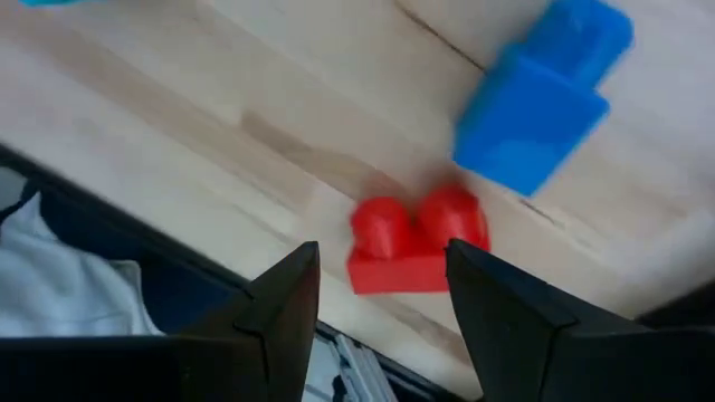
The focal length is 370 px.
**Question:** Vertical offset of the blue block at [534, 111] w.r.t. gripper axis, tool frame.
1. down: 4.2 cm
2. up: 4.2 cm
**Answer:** 2

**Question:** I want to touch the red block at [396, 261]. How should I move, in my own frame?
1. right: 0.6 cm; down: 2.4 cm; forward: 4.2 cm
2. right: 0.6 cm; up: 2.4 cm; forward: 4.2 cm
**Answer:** 1

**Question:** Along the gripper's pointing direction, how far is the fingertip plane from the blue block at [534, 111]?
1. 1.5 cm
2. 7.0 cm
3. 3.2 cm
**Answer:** 1

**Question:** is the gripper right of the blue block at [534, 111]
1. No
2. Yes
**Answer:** 1

